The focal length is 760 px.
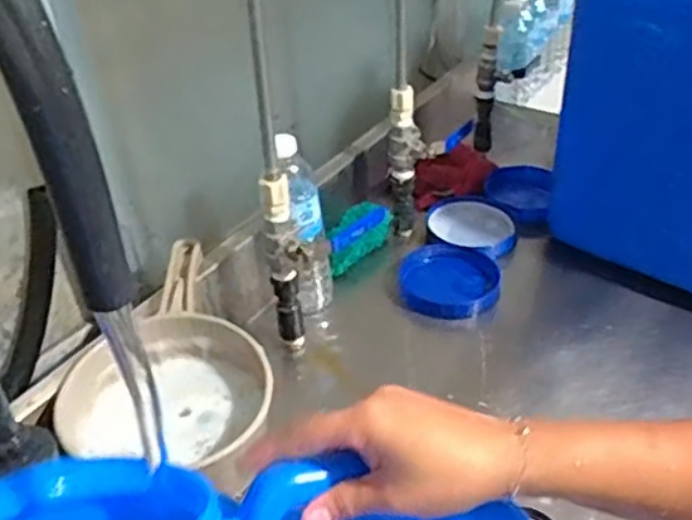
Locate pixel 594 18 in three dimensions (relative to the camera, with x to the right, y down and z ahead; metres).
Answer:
(0.265, -0.254, 0.787)

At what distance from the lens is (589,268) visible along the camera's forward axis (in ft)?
2.960

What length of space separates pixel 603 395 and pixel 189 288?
432 mm

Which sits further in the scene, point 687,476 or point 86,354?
point 86,354

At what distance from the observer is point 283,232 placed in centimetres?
74.7

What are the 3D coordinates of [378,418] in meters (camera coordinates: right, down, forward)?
(0.018, 0.085, 0.401)

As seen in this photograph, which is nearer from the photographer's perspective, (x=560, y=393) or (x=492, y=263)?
(x=560, y=393)

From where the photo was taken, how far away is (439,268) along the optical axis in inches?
35.85

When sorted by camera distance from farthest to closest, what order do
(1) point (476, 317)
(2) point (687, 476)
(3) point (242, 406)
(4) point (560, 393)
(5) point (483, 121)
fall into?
(5) point (483, 121)
(1) point (476, 317)
(4) point (560, 393)
(3) point (242, 406)
(2) point (687, 476)

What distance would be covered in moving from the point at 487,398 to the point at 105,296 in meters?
0.530

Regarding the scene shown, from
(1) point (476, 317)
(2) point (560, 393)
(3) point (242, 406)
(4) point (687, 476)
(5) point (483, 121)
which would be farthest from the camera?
(5) point (483, 121)

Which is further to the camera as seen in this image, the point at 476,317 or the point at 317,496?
the point at 476,317

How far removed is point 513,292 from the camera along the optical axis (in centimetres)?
88.7

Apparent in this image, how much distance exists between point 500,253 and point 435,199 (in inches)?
5.69

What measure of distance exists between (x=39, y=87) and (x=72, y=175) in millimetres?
31

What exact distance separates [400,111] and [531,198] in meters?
0.261

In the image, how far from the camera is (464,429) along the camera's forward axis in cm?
40.3

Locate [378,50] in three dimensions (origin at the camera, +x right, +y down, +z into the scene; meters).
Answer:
(0.055, -0.321, 1.193)

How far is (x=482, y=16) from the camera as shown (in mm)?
1204

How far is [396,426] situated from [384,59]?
2.867 feet

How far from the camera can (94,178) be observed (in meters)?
0.284

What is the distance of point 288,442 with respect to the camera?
41.7cm

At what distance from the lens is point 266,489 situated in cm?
41.7
